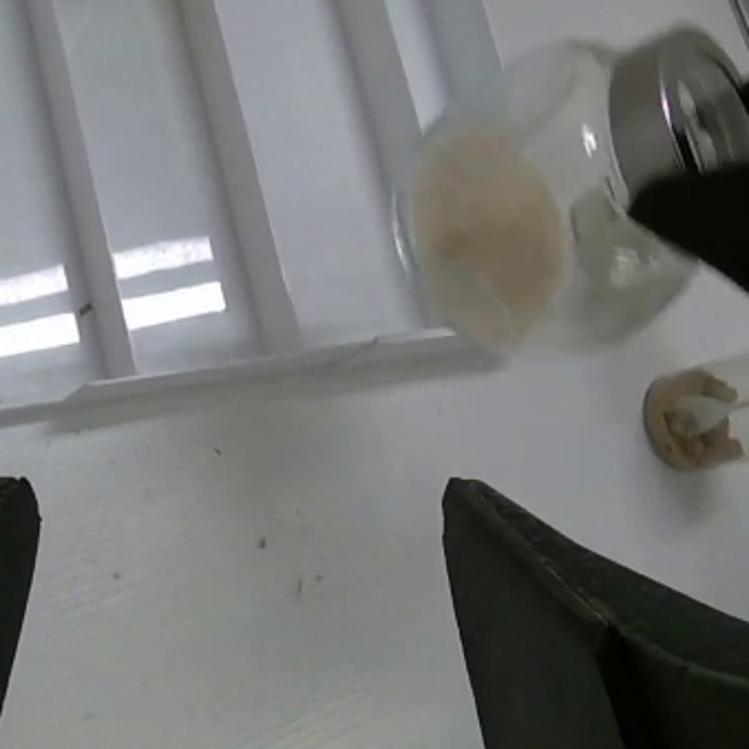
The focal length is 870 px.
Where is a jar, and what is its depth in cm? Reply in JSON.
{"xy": [522, 246], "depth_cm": 26.5}
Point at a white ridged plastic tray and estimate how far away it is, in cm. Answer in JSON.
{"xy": [144, 155], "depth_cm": 40.9}
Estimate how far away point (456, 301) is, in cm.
29.4
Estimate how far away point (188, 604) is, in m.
0.372
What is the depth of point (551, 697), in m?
0.095
